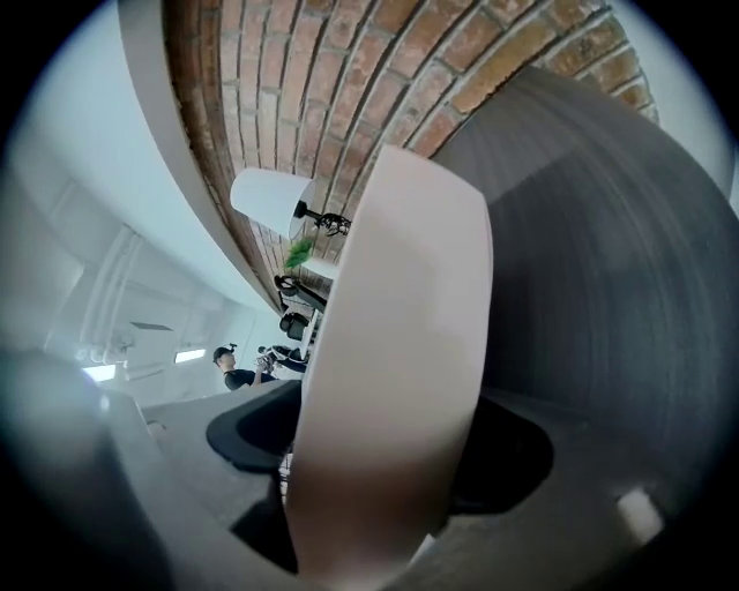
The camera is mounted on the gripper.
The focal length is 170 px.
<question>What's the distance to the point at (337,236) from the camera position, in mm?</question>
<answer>696 millimeters</answer>
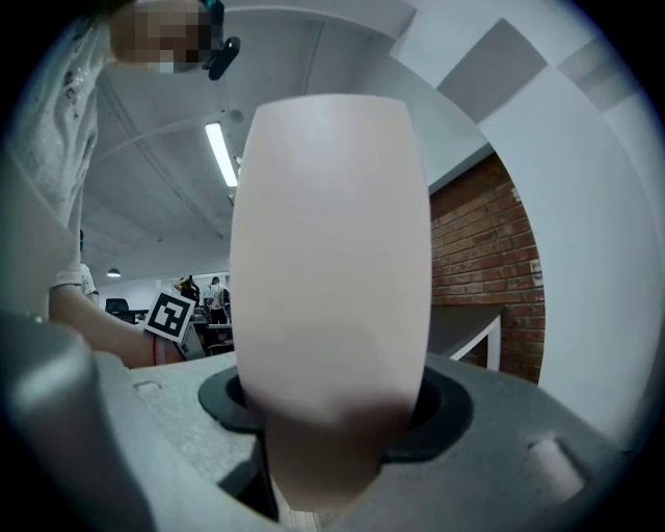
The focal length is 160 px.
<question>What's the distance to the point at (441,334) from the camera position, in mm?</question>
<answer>528 millimeters</answer>
